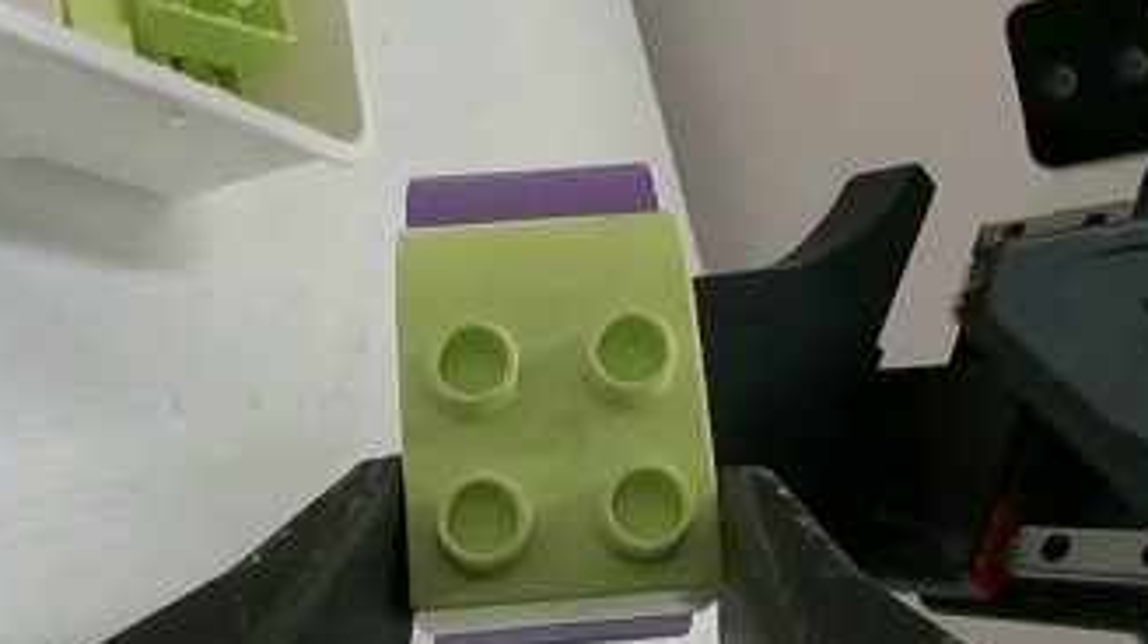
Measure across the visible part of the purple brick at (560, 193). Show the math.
True span ≈ 3.2 cm
Edges: (406, 203), (654, 187)
Span in the image = √((654 − 406)² + (203 − 187)²) = 249 px
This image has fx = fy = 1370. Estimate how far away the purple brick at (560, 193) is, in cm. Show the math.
Distance = focal length × true span / span in the image = 1370 × 3.2 / 249 = 17.6 cm
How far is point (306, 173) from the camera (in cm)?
45.2
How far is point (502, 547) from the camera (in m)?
0.140
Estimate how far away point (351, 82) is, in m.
0.379
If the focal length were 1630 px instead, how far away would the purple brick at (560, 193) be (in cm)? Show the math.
Distance = focal length × true span / span in the image = 1630 × 3.2 / 249 = 20.9 cm
